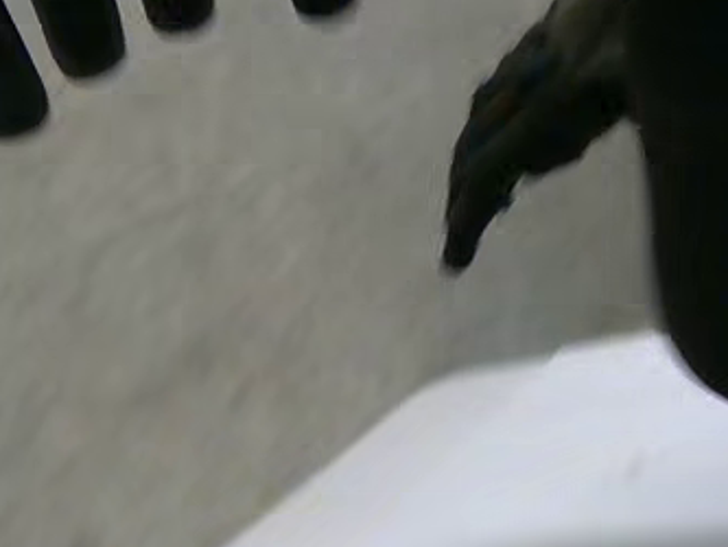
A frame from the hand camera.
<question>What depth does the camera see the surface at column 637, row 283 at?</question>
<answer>1.34 meters</answer>
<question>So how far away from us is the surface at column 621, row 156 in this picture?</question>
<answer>1.37 meters</answer>
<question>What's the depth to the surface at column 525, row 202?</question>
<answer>1.18 meters</answer>
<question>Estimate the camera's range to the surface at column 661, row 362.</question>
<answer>0.69 meters</answer>
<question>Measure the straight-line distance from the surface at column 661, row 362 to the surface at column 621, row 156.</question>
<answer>0.74 meters</answer>
